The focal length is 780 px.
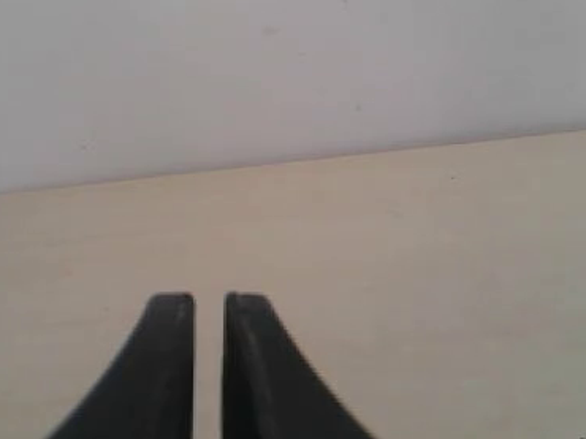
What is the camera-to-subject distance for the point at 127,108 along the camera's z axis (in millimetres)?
666

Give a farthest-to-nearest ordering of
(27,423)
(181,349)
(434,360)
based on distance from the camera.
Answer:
(434,360) > (27,423) > (181,349)

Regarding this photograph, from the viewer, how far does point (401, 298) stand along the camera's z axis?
52.8cm

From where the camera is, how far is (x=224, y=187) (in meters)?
0.676

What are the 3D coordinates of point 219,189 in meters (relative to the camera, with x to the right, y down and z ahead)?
(-0.064, -0.026, 0.673)

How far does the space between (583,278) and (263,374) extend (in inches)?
19.56

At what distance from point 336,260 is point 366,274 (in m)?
0.027

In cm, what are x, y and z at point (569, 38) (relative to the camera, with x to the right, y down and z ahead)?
(25.0, -16.6, 73.4)

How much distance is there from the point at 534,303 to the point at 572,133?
30.0 centimetres

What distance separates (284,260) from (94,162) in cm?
22.1

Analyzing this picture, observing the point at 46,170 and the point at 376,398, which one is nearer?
the point at 376,398

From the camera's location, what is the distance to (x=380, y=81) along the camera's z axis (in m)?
0.711

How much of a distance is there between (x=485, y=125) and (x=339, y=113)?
14.6 centimetres

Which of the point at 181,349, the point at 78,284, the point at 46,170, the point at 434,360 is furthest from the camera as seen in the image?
the point at 46,170

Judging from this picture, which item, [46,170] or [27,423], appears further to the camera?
[46,170]

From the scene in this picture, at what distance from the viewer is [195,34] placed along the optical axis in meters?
0.646

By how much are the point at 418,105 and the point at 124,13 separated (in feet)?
0.936

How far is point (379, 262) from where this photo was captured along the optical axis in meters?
0.568

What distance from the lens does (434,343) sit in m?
0.486

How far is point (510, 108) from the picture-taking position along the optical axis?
759 mm

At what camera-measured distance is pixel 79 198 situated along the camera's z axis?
0.661 m

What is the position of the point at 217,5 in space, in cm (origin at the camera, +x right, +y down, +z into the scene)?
(-6.2, -17.9, 63.8)

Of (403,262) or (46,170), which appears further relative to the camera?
(46,170)
